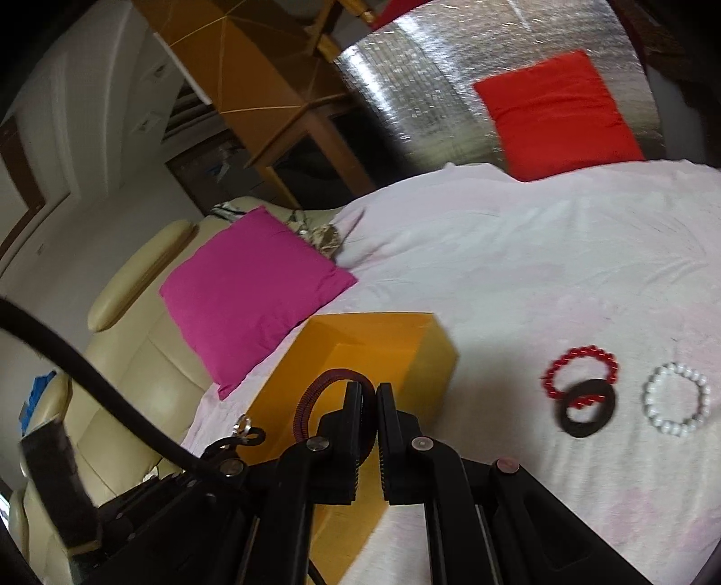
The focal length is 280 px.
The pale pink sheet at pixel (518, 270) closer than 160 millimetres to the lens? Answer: nope
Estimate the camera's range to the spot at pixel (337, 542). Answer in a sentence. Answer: Along the camera's viewing axis, the spot at pixel (337, 542) is 158 millimetres out.
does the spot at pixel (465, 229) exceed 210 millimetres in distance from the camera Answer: yep
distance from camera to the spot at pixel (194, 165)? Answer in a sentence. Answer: Looking through the camera, the spot at pixel (194, 165) is about 3503 millimetres away.
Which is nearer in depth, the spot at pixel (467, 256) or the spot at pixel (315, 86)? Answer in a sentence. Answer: Looking at the spot at pixel (467, 256) and the spot at pixel (315, 86), what sits nearer the lens is the spot at pixel (467, 256).
